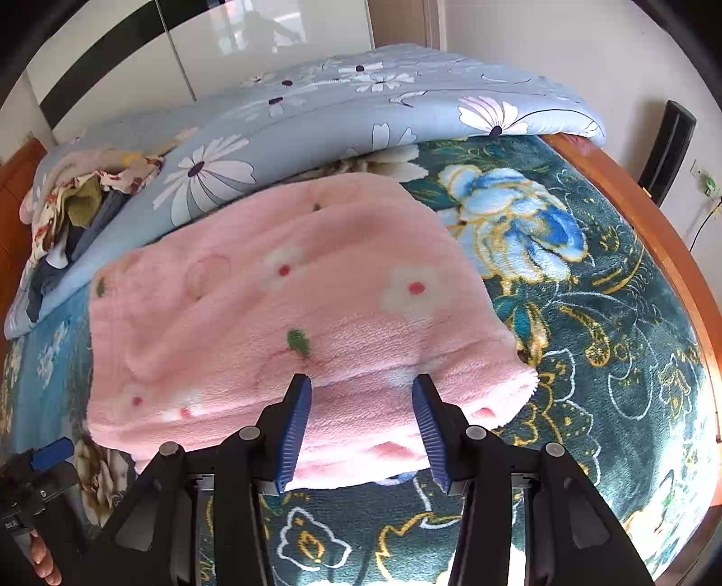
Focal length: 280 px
Point (312, 524) lies at roughly 150 mm from the camera.
The photo places point (549, 411) at a depth of 158 mm.
The camera sees point (381, 271) at a depth of 147 mm.
By my estimate, point (291, 149) is 326 mm from the camera.
The extra depth of point (492, 139) over point (144, 375) is 206 mm.
Point (492, 139) and point (312, 524) are 531 mm apart.
Point (378, 197) is at a depth of 180 mm.
